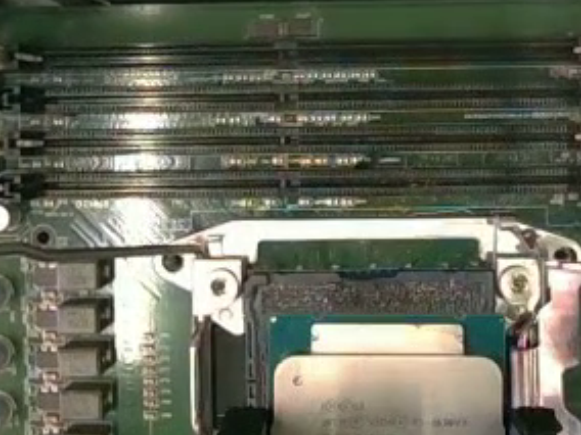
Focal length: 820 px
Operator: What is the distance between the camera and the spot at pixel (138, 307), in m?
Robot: 0.203m
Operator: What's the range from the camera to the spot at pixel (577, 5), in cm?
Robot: 18.5cm
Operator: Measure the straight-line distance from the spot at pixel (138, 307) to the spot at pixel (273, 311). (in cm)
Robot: 3.7cm
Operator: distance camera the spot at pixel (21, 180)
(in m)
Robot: 0.193m
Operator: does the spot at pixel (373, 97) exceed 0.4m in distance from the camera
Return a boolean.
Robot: false
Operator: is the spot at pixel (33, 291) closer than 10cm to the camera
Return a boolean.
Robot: false
